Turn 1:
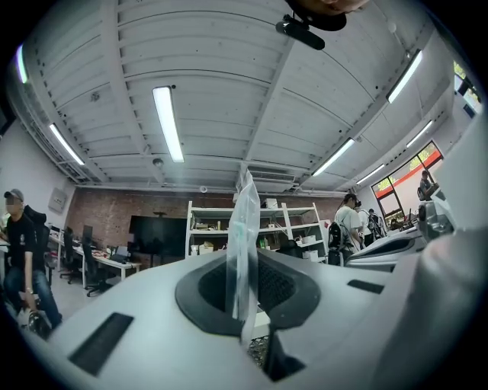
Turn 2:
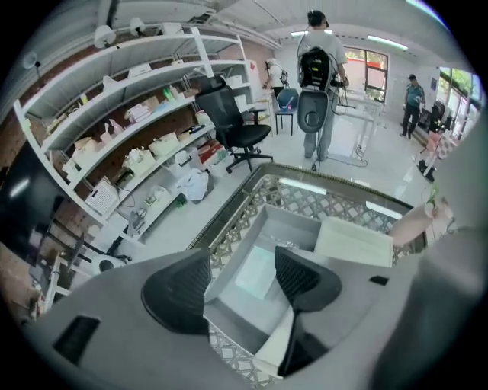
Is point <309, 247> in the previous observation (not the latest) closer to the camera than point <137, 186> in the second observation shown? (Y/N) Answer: N
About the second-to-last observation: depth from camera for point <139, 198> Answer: 2.41m
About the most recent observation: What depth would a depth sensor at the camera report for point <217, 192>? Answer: 1.41m
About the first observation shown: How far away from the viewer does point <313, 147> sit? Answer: 2.20m
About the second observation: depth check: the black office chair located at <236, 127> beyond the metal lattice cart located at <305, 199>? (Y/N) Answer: Y
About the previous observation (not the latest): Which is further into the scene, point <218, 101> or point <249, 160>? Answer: point <249, 160>
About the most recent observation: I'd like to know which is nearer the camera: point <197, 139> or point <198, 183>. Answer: point <198, 183>
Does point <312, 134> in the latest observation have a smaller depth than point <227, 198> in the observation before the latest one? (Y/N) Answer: Y
